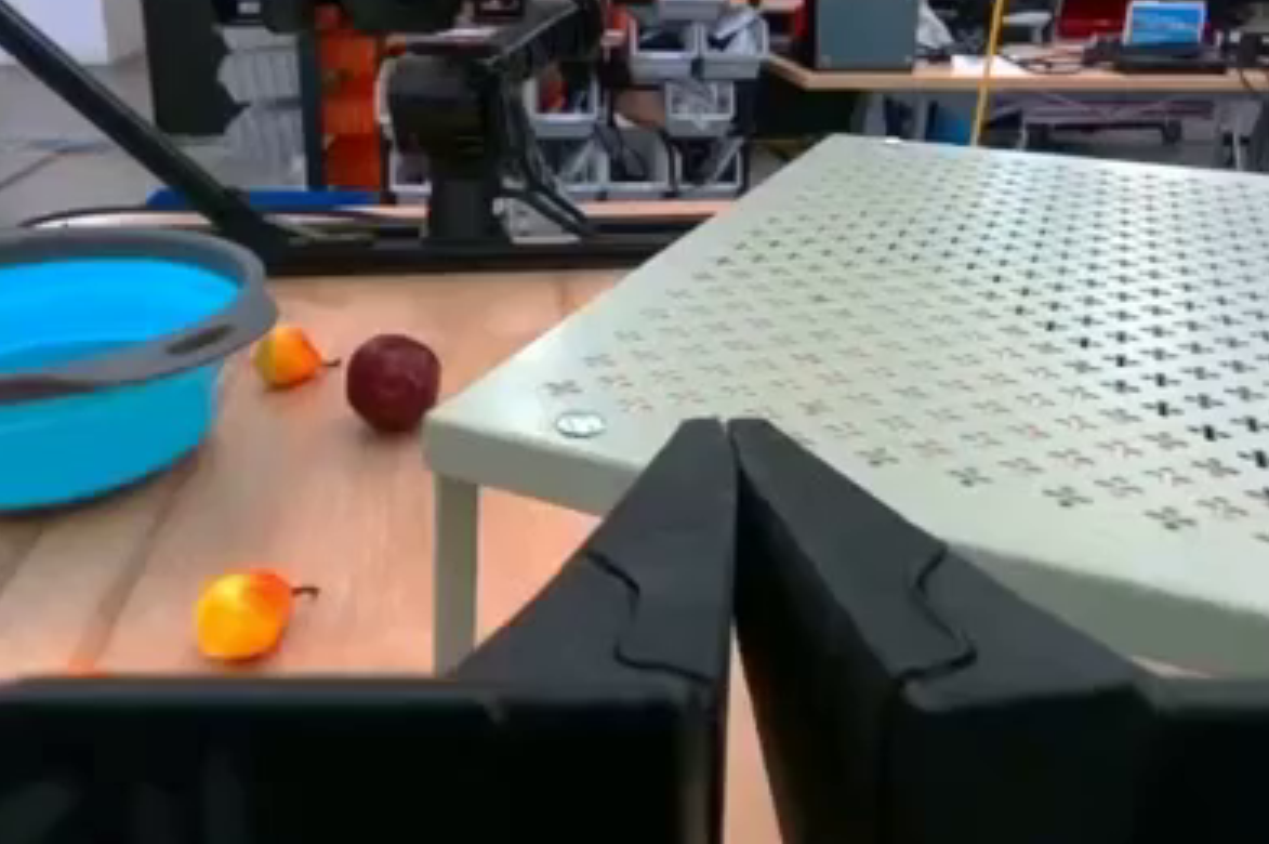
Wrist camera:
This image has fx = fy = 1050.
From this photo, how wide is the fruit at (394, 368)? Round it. 4 centimetres.
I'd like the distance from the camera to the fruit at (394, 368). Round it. 50 centimetres.
